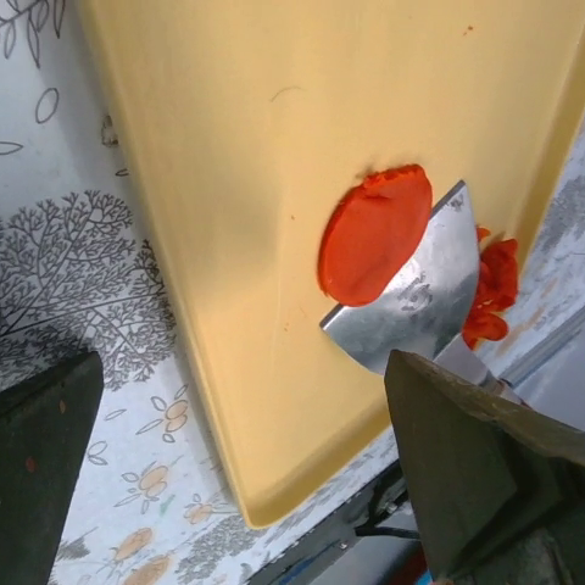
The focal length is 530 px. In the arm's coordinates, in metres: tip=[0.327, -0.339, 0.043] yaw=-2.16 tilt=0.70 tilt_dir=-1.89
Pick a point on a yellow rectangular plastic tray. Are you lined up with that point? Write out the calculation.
Yellow rectangular plastic tray: pixel (279, 96)
Going straight down, the gripper lands at: (191, 321)
Gap right in the image ~ 0.032 m
Gap up in the image ~ 0.062 m
Image right, in the arm's axes = (cos(yaw), sin(yaw)) = (cos(-2.16), sin(-2.16)) = (-0.556, -0.831)
Image up, in the arm's axes = (-sin(yaw), cos(yaw)) = (0.831, -0.556)
Move = gap right * image right + gap up * image up = 0.032 * (-0.556, -0.831) + 0.062 * (0.831, -0.556) = (0.034, -0.061) m
Goal = tip + move = (0.327, -0.339) + (0.034, -0.061) = (0.361, -0.400) m
Length of the move = sqrt(0.034**2 + (-0.061)**2) = 0.070 m
Lined up (within 0.02 m)? 0.070 >= 0.02, so no
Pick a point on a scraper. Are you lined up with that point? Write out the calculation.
Scraper: pixel (412, 319)
Going straight down, the gripper lands at: (191, 321)
Gap right in the image ~ 0.116 m
Gap up in the image ~ -0.058 m
Image right, in the arm's axes = (cos(yaw), sin(yaw)) = (cos(-2.16), sin(-2.16)) = (-0.556, -0.831)
Image up, in the arm's axes = (-sin(yaw), cos(yaw)) = (0.831, -0.556)
Move = gap right * image right + gap up * image up = 0.116 * (-0.556, -0.831) + (-0.058) * (0.831, -0.556) = (-0.113, -0.064) m
Goal = tip + move = (0.327, -0.339) + (-0.113, -0.064) = (0.214, -0.403) m
Length of the move = sqrt((-0.113)**2 + (-0.064)**2) = 0.130 m
Lined up (within 0.02 m)? 0.130 >= 0.02, so no
